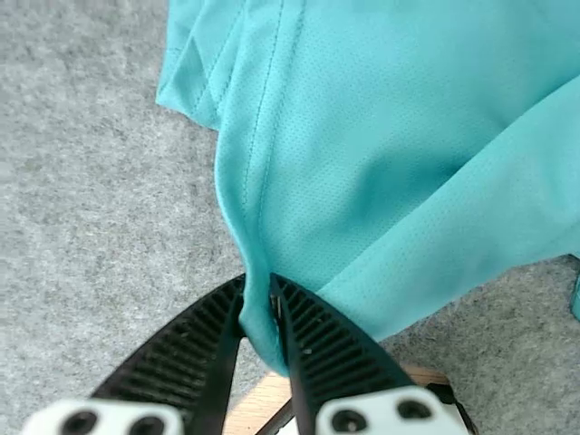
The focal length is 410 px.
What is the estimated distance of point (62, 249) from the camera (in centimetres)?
17.4

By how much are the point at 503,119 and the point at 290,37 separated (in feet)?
0.249

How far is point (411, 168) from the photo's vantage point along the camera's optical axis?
142 mm

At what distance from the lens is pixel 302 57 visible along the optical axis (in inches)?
5.27

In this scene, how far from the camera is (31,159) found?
161 millimetres

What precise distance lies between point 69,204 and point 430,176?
139mm

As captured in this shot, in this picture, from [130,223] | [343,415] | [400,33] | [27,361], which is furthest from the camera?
[27,361]

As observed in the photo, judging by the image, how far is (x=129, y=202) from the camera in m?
0.166

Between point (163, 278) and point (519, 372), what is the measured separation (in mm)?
166

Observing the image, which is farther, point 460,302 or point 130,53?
point 460,302

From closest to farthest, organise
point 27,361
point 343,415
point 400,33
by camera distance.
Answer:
point 343,415
point 400,33
point 27,361

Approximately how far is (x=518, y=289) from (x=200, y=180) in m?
0.139

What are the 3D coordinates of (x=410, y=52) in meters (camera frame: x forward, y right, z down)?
(0.132, 0.041, -0.052)

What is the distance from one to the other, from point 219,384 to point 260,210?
0.066 metres

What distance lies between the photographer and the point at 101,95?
0.152 metres

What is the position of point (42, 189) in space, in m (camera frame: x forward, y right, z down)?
(0.165, -0.095, -0.010)

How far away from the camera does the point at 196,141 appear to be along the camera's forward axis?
0.513ft

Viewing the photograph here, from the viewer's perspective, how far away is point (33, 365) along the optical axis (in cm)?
19.6

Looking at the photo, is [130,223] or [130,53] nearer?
[130,53]

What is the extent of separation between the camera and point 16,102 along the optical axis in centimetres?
15.3

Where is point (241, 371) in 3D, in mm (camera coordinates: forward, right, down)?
(194, -18, 73)

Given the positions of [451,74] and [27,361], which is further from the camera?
[27,361]

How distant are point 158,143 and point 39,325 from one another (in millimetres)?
104
